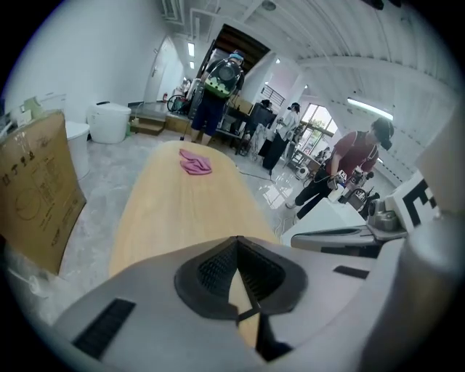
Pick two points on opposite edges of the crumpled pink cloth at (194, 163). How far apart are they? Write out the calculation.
True size ≈ 15.7 cm
Edge pixels: (182, 159), (211, 170)
Size in the image = √((211 - 182)² + (170 - 159)²) = 31 px
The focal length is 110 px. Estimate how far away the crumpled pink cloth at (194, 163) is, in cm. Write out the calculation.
Distance = focal length · true size / size in the image = 110 · 15.7 / 31 = 55.7 cm
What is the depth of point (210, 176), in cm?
51.4
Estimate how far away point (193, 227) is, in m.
0.287
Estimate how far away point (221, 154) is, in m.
0.790
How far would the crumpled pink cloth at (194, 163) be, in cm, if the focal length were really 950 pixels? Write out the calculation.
Distance = focal length · true size / size in the image = 950 · 15.7 / 31 = 481.1 cm
